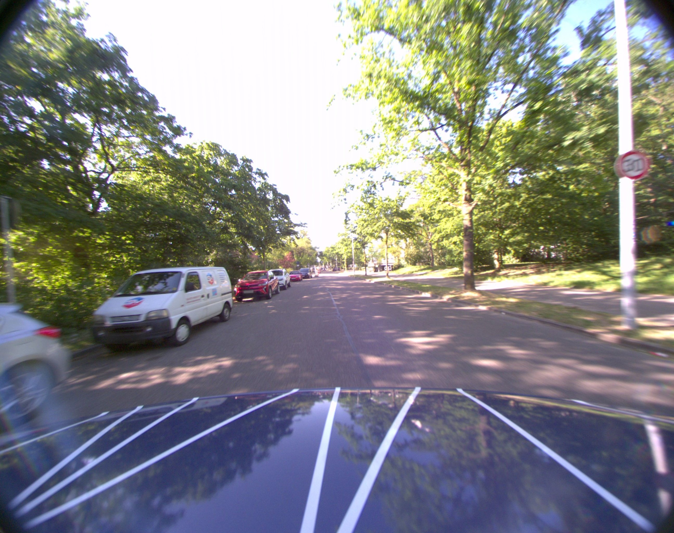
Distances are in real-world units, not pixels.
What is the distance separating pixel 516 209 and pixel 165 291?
19.4 metres

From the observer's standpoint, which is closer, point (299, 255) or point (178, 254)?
point (178, 254)

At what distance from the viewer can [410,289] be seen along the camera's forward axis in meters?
15.1

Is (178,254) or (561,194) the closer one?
(178,254)

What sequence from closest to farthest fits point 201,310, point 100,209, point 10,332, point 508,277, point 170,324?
point 10,332 < point 170,324 < point 201,310 < point 100,209 < point 508,277

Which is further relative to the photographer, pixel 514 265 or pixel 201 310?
pixel 514 265

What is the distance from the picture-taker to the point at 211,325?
7.72 meters

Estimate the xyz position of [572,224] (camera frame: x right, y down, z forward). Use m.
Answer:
(15.43, -2.91, 15.61)

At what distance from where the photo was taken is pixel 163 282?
6729mm

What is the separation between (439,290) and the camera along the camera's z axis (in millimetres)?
13493

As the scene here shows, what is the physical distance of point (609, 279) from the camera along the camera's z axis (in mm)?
10866

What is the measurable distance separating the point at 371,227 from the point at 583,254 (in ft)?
50.8

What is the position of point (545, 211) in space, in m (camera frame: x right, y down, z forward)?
(13.67, -3.77, 15.63)

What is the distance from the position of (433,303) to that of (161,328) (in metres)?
9.44

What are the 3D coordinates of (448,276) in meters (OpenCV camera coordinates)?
(10.58, 0.72, 22.70)

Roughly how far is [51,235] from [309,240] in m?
57.3

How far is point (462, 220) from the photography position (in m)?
9.88

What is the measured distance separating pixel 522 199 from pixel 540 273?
598cm

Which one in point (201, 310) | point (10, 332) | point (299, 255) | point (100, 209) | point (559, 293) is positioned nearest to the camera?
point (10, 332)

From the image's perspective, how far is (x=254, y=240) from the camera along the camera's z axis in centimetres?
1555

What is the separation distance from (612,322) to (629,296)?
4.68m

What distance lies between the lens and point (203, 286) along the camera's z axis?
6408 millimetres

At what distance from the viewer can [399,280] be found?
23887 millimetres
